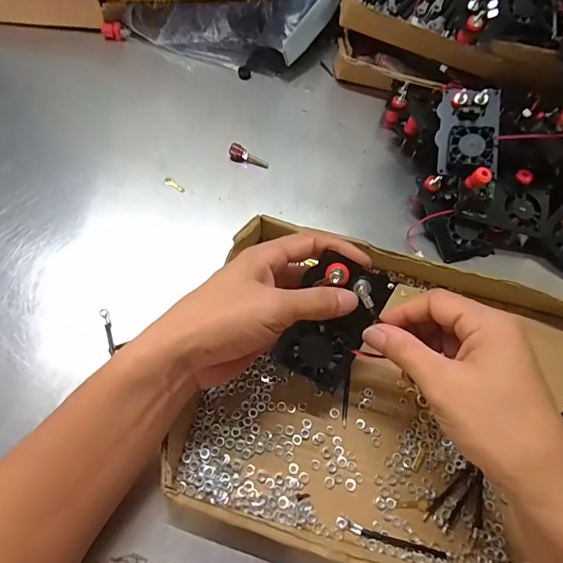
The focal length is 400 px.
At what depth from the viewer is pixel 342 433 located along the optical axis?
30.0 cm

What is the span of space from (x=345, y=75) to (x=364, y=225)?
20.8 cm

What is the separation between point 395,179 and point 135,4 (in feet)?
1.314

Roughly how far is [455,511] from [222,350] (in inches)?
7.93

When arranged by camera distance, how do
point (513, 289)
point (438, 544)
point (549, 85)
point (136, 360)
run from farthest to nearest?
point (549, 85)
point (513, 289)
point (438, 544)
point (136, 360)

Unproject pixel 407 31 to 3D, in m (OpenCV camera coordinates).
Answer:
(0.146, -0.290, 0.468)

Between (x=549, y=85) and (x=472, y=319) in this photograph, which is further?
(x=549, y=85)

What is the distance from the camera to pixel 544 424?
0.633 feet

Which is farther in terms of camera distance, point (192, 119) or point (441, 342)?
point (192, 119)

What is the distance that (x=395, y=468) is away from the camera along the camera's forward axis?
0.292 metres

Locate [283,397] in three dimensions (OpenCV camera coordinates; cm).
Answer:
(0.2, 9.0, 31.0)

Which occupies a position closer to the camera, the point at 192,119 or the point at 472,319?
the point at 472,319

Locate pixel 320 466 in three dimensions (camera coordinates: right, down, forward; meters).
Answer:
(0.028, 0.132, 0.288)

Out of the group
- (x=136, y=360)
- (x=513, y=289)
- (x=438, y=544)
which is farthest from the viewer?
(x=513, y=289)

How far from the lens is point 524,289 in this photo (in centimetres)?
34.0

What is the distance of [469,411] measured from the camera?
204 millimetres

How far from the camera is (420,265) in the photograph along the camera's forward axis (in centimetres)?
35.1

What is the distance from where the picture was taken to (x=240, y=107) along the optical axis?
471mm

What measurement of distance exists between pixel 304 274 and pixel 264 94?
30.4 cm

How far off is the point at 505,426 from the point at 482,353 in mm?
36

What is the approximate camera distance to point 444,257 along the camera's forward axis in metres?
0.386

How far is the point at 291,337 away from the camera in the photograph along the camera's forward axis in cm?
28.6
